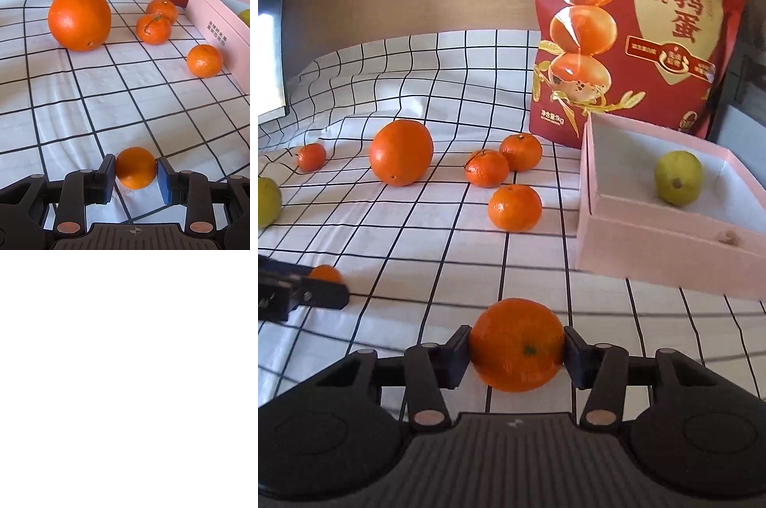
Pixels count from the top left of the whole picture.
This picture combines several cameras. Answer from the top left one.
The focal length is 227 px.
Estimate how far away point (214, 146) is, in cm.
20.5
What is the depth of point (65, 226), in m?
0.06
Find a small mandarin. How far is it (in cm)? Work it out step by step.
Pixel: (136, 167)
Endpoints: (136, 146), (136, 189)
Size in pixels = 189 − 146 = 43 px
Actual size ≈ 2.9 cm
Distance = focal length × actual size / size in pixels = 227 × 2.9 / 43 = 15.3 cm
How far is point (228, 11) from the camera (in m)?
0.27
